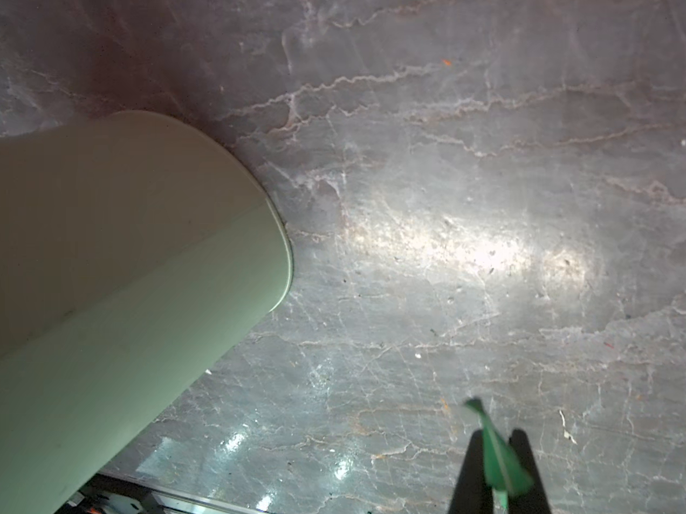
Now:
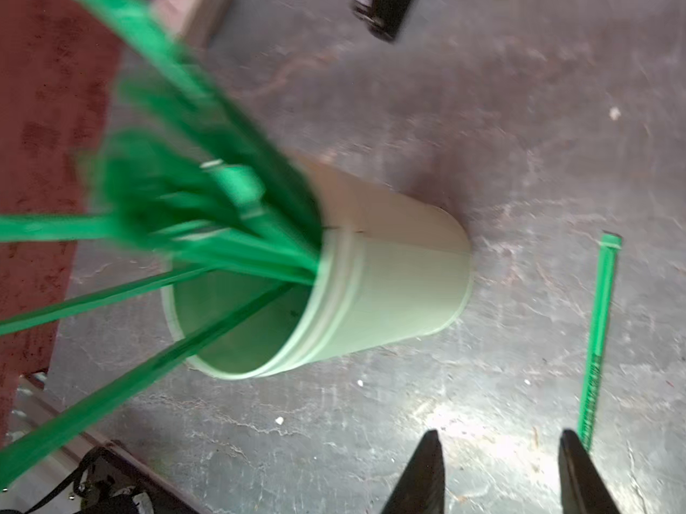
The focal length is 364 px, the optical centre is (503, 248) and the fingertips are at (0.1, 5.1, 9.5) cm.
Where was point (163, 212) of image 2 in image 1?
out of view
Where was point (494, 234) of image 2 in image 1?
[290, 156]
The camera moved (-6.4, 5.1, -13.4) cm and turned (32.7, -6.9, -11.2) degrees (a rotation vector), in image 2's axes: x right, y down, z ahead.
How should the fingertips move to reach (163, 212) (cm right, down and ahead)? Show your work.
Same point in image 1: out of view, so can't triangulate
Depth by eye ≈ 9.8 cm
Right of the camera = (x − centre x) × depth / focal length = (163 − 503) × 9.8 / 364 = -9.2 cm
Down from the camera = (y − centre y) × depth / focal length = (212 − 248) × 9.8 / 364 = -1.0 cm
Offset = (right, down, depth) − fingertips = (-9.2, -1.0, 9.8) − (0.1, 5.1, 9.5) = (-9.3, -6.1, 0.3) cm
Between the fingers? no
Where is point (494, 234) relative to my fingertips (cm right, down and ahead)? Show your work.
Same point in image 1: (290, 156)
Lens distortion: small
Without the rotation = (290, 156) rotated by (-32.7, 6.9, 11.2) degrees = (347, 334)
Parallax in x = 347 − 494 = -147 px
Pixels from centre = 347 − 503 = -156 px
Depth = (focal length × move right − pixels from centre × move ahead) / parallax = (364 × (-6.4) − (-156) × (-13.4)) / (-147) = (-2329.6 − 2090.4) / (-147) = -4420 / (-147) = 30.1 cm
Right of the camera = (x − centre x) × depth / focal length = (494 − 503) × 30.1 / 364 = -0.7 cm
Down from the camera = (y − centre y) × depth / focal length = (234 − 248) × 30.1 / 364 = -1.2 cm
Offset = (right, down, depth) − fingertips = (-0.7, -1.2, 30.1) − (0.1, 5.1, 9.5) = (-0.8, -6.3, 20.6) cm
Between the fingers? no
